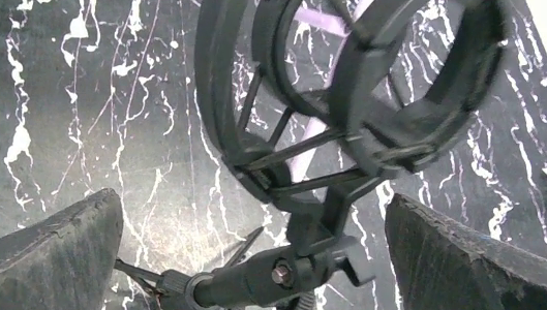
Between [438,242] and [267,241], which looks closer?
[438,242]

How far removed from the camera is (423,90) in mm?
530

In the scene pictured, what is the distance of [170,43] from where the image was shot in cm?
39.1

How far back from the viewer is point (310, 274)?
6.03 inches

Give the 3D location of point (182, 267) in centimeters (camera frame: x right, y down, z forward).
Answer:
(-6.8, 8.3, 33.0)

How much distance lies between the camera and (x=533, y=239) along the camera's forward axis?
526 millimetres

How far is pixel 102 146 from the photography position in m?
0.33

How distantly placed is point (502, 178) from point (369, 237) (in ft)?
0.74

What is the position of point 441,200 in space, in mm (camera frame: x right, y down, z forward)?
(177, 49, 479)

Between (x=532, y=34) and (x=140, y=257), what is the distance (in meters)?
0.68

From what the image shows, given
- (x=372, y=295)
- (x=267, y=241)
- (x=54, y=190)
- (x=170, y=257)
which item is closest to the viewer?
(x=54, y=190)

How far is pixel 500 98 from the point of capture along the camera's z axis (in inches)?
23.54

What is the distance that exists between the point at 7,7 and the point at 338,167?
311mm

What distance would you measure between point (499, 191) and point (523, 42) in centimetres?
28.4

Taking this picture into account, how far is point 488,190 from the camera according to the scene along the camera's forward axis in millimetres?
521

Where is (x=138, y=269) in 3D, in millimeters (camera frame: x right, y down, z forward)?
(-95, 80, 309)

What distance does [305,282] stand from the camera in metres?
0.15

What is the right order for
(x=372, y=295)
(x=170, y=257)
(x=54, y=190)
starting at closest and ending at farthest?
(x=54, y=190), (x=170, y=257), (x=372, y=295)

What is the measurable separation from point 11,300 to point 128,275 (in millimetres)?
240

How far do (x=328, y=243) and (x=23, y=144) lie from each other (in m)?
0.25

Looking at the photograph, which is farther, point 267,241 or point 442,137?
point 267,241

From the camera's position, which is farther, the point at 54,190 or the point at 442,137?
the point at 54,190

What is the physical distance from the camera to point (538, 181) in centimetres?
57.3
